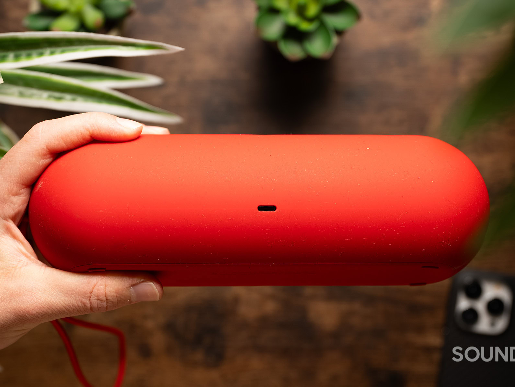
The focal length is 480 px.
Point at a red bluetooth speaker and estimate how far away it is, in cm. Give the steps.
Position in the image: (262, 210)
Edges: (29, 210), (486, 210)
Span in pixels = 486 - 29 = 457 px
True span ≈ 20.4 cm
Depth = focal length * true span / span in pixels = 480 * 20.4 / 457 = 21.4 cm
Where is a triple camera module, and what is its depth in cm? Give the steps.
Position in the image: (484, 306)
Edges: (463, 278), (503, 332)
Span in pixels = sqrt((503 - 463)^2 + (332 - 278)^2) = 67 px
True span ≈ 4.8 cm
Depth = focal length * true span / span in pixels = 480 * 4.8 / 67 = 34.4 cm
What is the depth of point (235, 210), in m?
0.210
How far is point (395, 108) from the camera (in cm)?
35.0
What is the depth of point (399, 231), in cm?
21.3
